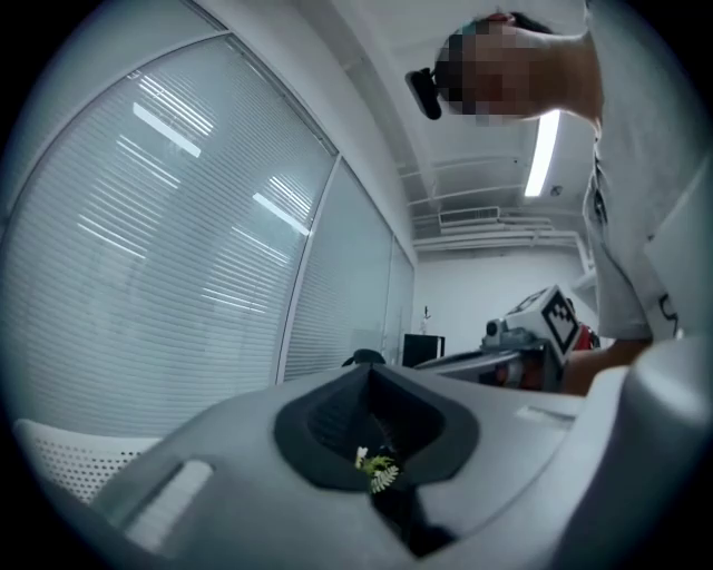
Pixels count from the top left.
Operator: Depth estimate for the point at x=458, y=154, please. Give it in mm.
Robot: approximately 1605 mm
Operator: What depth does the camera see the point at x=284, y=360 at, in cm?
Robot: approximately 65.4 cm
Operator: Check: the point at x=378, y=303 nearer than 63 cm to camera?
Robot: no
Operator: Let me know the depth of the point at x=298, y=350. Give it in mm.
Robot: approximately 733 mm
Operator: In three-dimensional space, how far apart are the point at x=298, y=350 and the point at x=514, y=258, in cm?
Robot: approximately 312.3 cm
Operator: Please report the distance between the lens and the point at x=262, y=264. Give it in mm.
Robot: approximately 615 mm
